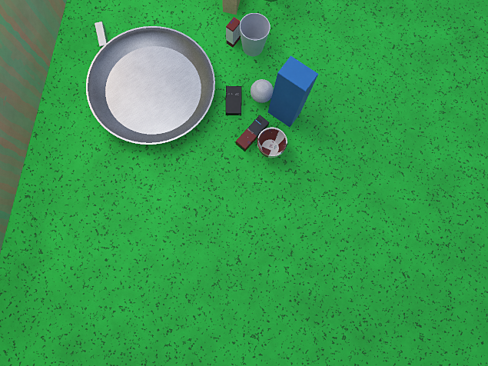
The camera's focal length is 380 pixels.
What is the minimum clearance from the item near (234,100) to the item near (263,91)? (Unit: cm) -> Roughly 1.8 centimetres.
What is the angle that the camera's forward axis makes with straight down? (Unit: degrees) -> Roughly 12°.
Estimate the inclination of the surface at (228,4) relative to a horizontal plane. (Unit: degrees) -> Roughly 90°.
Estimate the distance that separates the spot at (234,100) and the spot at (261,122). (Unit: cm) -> Roughly 6.8 centimetres.
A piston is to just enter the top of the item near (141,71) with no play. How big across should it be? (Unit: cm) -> Roughly 22.7 centimetres.
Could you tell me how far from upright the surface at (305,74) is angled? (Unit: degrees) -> Roughly 90°.
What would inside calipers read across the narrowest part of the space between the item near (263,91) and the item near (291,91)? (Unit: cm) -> Roughly 0.8 centimetres.
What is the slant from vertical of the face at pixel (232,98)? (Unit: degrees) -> Roughly 90°.
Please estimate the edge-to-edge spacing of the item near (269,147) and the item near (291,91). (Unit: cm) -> Roughly 2.9 centimetres.
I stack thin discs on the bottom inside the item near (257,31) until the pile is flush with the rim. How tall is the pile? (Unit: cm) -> Roughly 6.5 centimetres.
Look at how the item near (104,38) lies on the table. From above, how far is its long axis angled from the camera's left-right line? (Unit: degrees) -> Roughly 75°.
